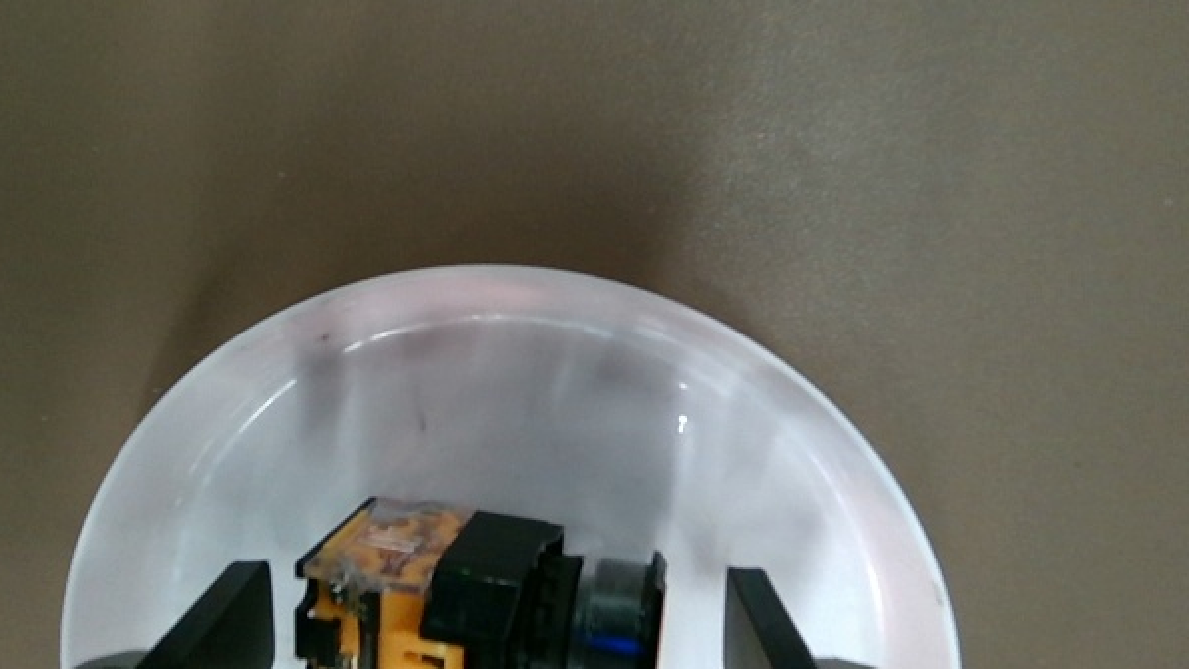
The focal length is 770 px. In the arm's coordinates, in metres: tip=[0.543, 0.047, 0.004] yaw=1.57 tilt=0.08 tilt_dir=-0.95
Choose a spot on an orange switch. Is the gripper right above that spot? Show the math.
Orange switch: pixel (482, 620)
Where the gripper would land: (505, 586)
Gap right in the image ≈ -0.001 m
Gap up in the image ≈ 0.008 m (measured parallel to the ground, though from here the point appears below the landing spot)
Image right, in the arm's axes = (cos(yaw), sin(yaw)) = (cos(1.57), sin(1.57)) = (0.001, 1.000)
Image up, in the arm's axes = (-sin(yaw), cos(yaw)) = (-1.000, 0.001)
Move = gap right · image right + gap up · image up = -0.001 · (0.001, 1.000) + 0.008 · (-1.000, 0.001) = (-0.008, -0.001) m
Goal = tip + move = (0.543, 0.047) + (-0.008, -0.001) = (0.535, 0.046) m
Length of the move = √((-0.008)² + (-0.001)²) = 0.008 m
Lined up (within 0.02 m)? 0.008 < 0.02, so yes
